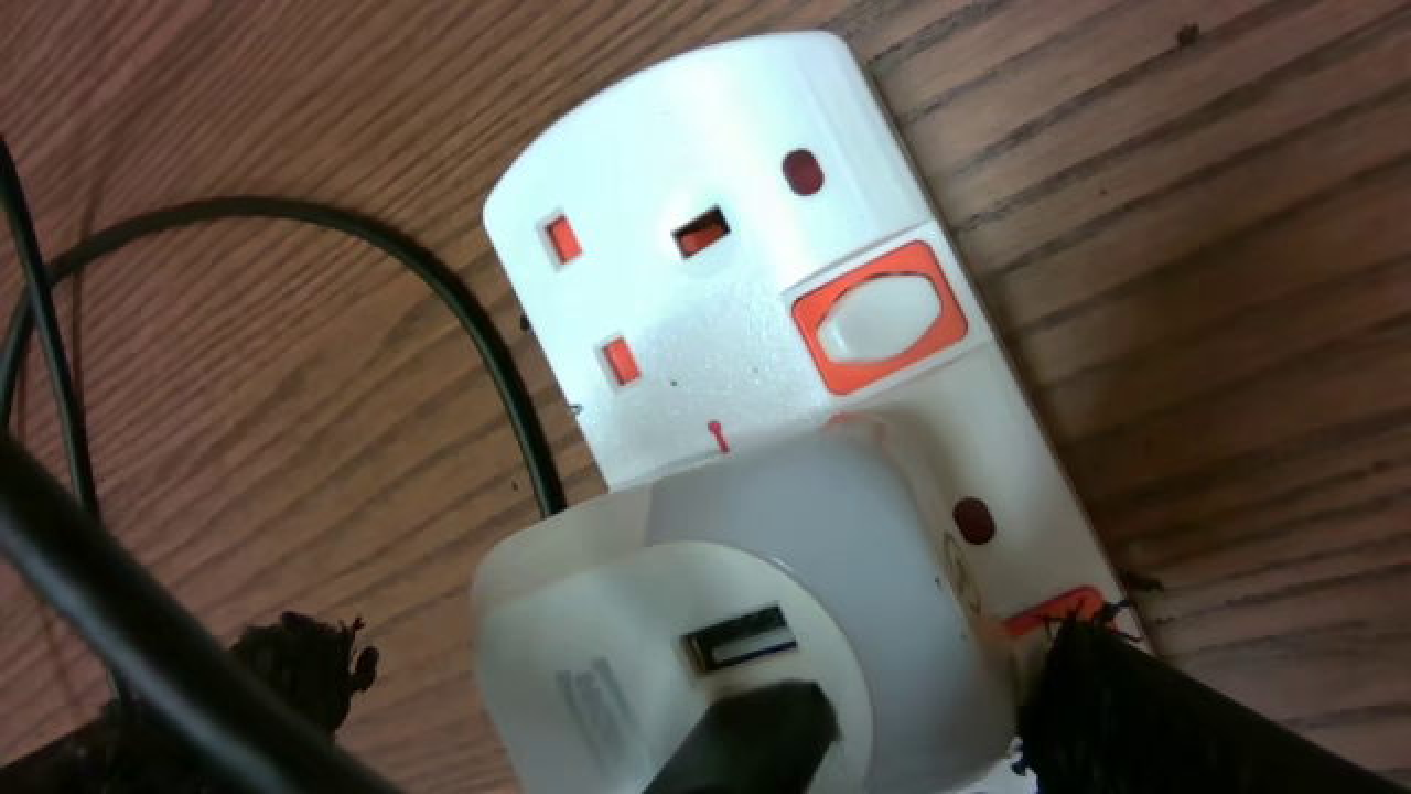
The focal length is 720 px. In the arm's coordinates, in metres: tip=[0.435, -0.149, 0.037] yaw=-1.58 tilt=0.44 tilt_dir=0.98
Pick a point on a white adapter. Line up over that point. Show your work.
White adapter: pixel (728, 596)
Spot straight below the gripper: (697, 656)
Error right in the image ≈ 0.008 m
Error up in the image ≈ 0.017 m
Image right, in the arm's axes = (cos(yaw), sin(yaw)) = (cos(-1.58), sin(-1.58)) = (-0.009, -1.000)
Image up, in the arm's axes = (-sin(yaw), cos(yaw)) = (1.000, -0.009)
Move = error right · image right + error up · image up = 0.008 · (-0.009, -1.000) + 0.017 · (1.000, -0.009) = (0.017, -0.008) m
Target = tip + move = (0.435, -0.149) + (0.017, -0.008) = (0.452, -0.157) m
Length of the move = √(0.017² + (-0.008)²) = 0.019 m
Already lined up (within 0.02 m)? 0.019 < 0.02, so yes
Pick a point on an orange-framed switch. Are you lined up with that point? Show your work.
Orange-framed switch: pixel (876, 316)
Spot straight below the gripper: (697, 656)
Error right in the image ≈ 0.018 m
Error up in the image ≈ 0.044 m
Image right, in the arm's axes = (cos(yaw), sin(yaw)) = (cos(-1.58), sin(-1.58)) = (-0.009, -1.000)
Image up, in the arm's axes = (-sin(yaw), cos(yaw)) = (1.000, -0.009)
Move = error right · image right + error up · image up = 0.018 · (-0.009, -1.000) + 0.044 · (1.000, -0.009) = (0.044, -0.018) m
Target = tip + move = (0.435, -0.149) + (0.044, -0.018) = (0.479, -0.167) m
Length of the move = √(0.044² + (-0.018)²) = 0.048 m
Lined up (within 0.02 m)? 0.048 ≥ 0.02, so no
